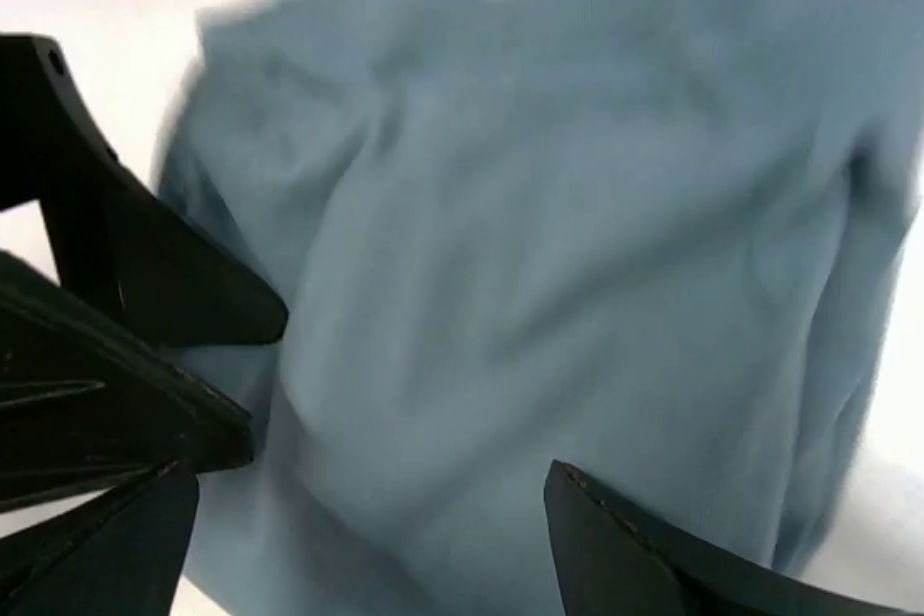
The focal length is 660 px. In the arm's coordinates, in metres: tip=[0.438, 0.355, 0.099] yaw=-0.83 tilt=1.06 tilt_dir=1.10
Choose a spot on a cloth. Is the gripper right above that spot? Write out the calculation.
Cloth: at (587, 231)
Where the gripper would land: (461, 471)
Gap right in the picture: about 0.037 m
Gap up in the picture: about 0.065 m
Picture right, in the arm's axes = (cos(yaw), sin(yaw)) = (cos(-0.83), sin(-0.83)) = (0.675, -0.738)
Picture up, in the arm's axes = (-sin(yaw), cos(yaw)) = (0.738, 0.675)
Move = gap right * picture right + gap up * picture up = 0.037 * (0.675, -0.738) + 0.065 * (0.738, 0.675) = (0.073, 0.017) m
Goal = tip + move = (0.438, 0.355) + (0.073, 0.017) = (0.511, 0.372) m
Distance to move = sqrt(0.073^2 + 0.017^2) = 0.075 m
Lined up (within 0.02 m)? 0.075 >= 0.02, so no
